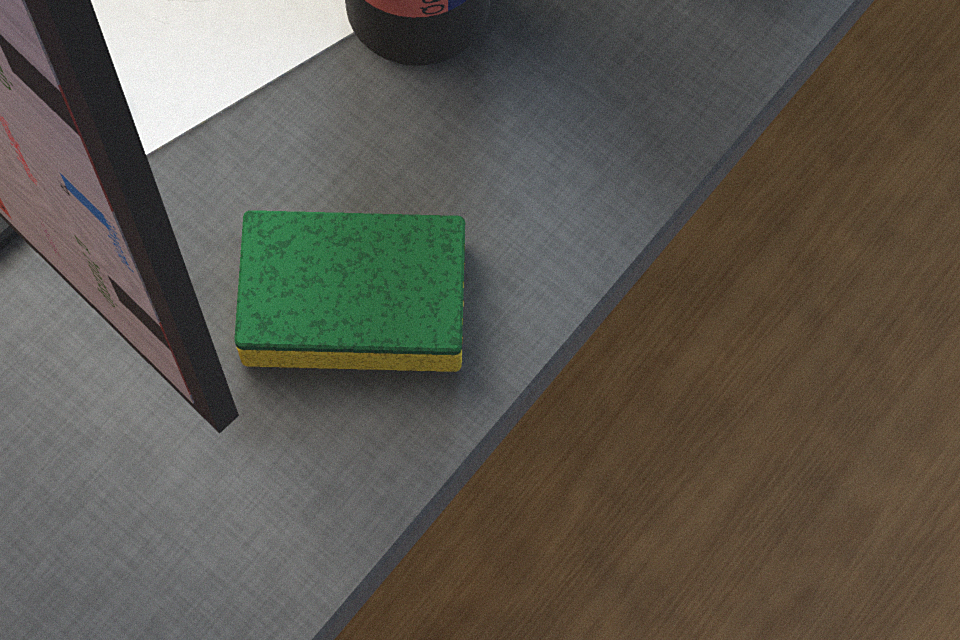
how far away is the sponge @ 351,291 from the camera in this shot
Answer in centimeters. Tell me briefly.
Roughly 70.8 cm.
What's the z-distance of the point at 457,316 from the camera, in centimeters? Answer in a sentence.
It's about 70.5 cm away.
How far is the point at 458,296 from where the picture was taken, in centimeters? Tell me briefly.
Somewhere near 70.8 cm.
